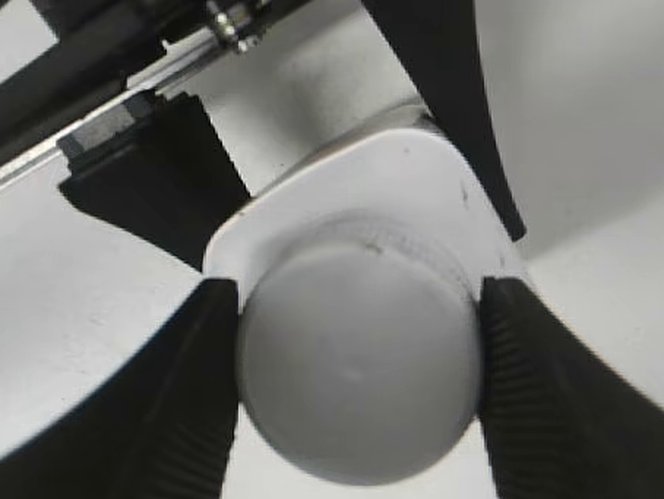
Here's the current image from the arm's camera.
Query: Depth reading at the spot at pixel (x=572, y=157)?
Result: 221 mm
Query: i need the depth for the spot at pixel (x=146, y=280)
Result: 260 mm
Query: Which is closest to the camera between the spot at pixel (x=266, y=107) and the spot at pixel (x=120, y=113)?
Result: The spot at pixel (x=120, y=113)
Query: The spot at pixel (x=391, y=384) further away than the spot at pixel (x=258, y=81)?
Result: No
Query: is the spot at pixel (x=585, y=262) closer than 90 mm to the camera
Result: No
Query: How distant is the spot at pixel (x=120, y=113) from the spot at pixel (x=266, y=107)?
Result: 93 mm
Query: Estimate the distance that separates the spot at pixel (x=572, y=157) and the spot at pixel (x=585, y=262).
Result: 34 mm
